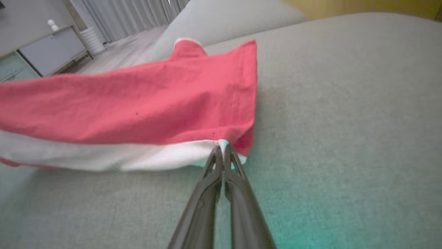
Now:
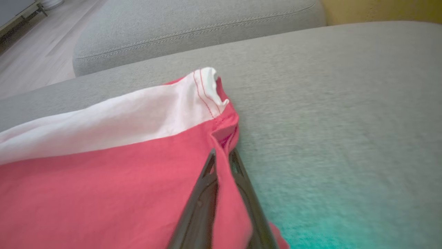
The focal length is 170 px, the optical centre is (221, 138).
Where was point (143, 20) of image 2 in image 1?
[193, 35]
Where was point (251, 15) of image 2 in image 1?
[262, 25]
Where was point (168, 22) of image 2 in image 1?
[210, 35]
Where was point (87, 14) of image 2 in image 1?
[127, 55]
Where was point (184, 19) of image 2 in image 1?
[220, 32]
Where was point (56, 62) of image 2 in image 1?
hidden
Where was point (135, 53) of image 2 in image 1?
hidden
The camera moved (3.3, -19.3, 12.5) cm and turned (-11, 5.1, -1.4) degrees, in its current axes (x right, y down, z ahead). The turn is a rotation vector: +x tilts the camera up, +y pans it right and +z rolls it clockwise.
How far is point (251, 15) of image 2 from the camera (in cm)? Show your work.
Same point in image 1: (262, 25)
Lens distortion: small
Without the rotation = (262, 25) rotated by (11, -5.1, 1.4) degrees = (255, -25)
Disparity in y = -25 - 15 = -40 px
Pixels from centre = -25 - 138 = -163 px
Depth = (focal length × move down - pixels from centre × move ahead) / disparity = (170 × (-19.3) - (-163) × 12.5) / (-40) = (-3281 - (-2037.5)) / (-40) = -1243.5 / (-40) = 31.1 cm
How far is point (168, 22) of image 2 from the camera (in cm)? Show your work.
Same point in image 1: (210, 35)
Lens distortion: small
Without the rotation = (210, 35) rotated by (11, -5.1, 1.4) degrees = (195, -18)
Disparity in y = -18 - 22 = -40 px
Pixels from centre = -18 - 138 = -156 px
Depth = (focal length × move down - pixels from centre × move ahead) / disparity = (170 × (-19.3) - (-156) × 12.5) / (-40) = (-3281 - (-1950)) / (-40) = -1331 / (-40) = 33.3 cm
